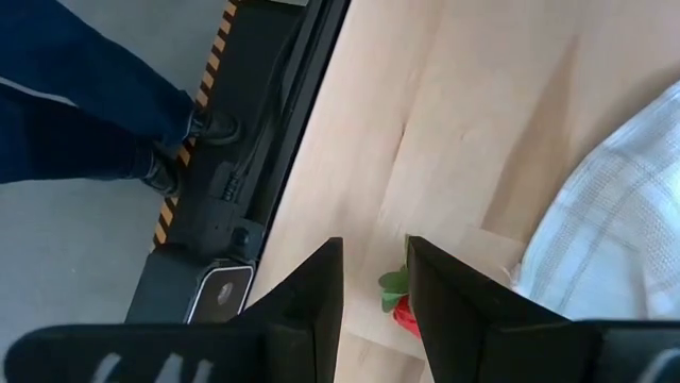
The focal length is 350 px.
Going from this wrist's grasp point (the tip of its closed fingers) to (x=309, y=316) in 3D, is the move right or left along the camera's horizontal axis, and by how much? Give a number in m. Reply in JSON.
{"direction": "left", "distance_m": 0.017}

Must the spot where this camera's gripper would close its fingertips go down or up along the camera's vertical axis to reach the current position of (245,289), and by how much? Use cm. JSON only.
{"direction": "down", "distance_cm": 2.8}

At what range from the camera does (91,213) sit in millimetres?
1064

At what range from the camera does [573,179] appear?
16.8 cm

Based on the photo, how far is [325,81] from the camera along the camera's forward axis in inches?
7.44

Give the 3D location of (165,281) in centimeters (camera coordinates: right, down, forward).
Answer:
(-6.6, 3.2, 12.5)

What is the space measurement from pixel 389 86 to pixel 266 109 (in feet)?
0.221

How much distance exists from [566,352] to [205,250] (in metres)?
0.126

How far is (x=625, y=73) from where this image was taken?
0.575 ft

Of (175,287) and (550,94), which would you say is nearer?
(175,287)

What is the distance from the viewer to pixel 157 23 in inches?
44.47

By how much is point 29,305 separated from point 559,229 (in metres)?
1.430

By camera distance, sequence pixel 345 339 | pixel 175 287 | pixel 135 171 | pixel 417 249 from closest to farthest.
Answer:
pixel 417 249
pixel 175 287
pixel 345 339
pixel 135 171

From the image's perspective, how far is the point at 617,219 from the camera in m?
0.157

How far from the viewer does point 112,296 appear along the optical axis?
1.021m

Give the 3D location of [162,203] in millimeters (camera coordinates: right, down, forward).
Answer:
(-561, 34, 1041)

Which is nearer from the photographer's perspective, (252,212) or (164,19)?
(252,212)

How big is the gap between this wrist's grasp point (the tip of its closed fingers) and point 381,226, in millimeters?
67

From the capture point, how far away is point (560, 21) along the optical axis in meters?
0.182

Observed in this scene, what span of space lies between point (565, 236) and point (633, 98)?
8.0cm

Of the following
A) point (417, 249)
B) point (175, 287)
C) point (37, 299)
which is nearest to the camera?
point (417, 249)

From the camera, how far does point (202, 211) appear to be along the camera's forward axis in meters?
0.141

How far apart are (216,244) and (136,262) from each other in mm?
1069

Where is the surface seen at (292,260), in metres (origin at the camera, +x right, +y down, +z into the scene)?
(-0.028, 0.035, 0.178)

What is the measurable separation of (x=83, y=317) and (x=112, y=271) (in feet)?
0.517

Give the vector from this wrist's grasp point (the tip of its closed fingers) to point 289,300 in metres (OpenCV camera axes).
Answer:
(-0.022, 0.002, -0.043)

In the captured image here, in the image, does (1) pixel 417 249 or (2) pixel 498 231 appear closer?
(1) pixel 417 249
